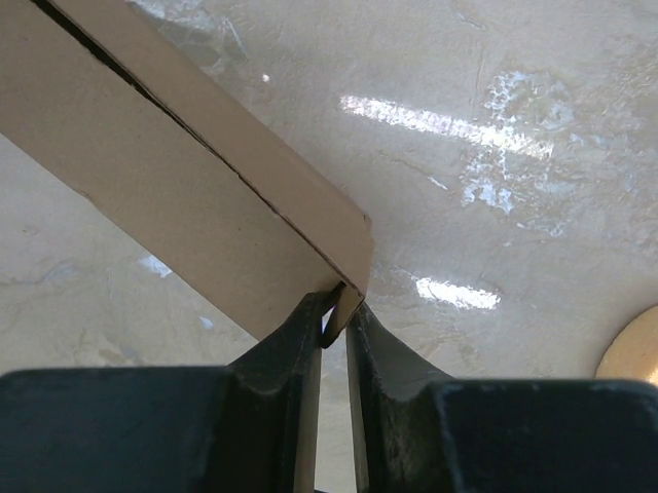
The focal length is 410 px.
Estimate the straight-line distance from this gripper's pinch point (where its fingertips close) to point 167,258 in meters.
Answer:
0.07

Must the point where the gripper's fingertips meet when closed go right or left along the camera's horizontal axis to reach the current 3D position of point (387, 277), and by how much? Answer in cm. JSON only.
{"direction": "right", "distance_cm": 3.1}

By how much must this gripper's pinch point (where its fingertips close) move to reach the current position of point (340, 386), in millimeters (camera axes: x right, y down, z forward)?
(4, 70, 115)

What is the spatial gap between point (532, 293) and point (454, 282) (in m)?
0.05

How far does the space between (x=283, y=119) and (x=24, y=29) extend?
0.395ft

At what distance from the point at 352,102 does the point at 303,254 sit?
0.377 feet

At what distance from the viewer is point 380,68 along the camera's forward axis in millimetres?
218

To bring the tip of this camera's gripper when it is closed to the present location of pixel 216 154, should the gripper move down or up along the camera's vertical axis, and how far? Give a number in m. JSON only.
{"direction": "up", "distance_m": 0.052}

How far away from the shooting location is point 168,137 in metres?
0.14

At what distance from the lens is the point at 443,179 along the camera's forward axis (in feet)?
0.75

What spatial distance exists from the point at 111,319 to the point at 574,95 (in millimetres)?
308

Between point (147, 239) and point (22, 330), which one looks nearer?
point (147, 239)

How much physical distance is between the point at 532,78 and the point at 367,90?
87 mm

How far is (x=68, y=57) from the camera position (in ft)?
0.44

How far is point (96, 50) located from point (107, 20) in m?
0.02

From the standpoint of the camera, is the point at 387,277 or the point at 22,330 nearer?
the point at 387,277

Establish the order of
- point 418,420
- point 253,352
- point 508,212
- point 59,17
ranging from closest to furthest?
point 418,420, point 253,352, point 59,17, point 508,212

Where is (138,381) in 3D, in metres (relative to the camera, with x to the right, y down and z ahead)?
(-0.017, 0.011, 0.033)

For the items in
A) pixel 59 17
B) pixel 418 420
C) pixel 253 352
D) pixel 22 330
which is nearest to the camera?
pixel 418 420

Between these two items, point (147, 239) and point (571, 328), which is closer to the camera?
point (147, 239)

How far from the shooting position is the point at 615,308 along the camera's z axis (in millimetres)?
238

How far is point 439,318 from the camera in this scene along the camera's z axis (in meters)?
0.25

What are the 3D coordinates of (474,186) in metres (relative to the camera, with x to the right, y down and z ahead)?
(0.078, -0.038, 0.228)

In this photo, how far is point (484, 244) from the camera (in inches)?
9.27

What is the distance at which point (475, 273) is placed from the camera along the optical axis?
0.787ft

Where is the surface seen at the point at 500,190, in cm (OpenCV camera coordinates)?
(9.2, -3.5, 22.8)

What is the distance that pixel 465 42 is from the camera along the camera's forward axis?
21.1 centimetres
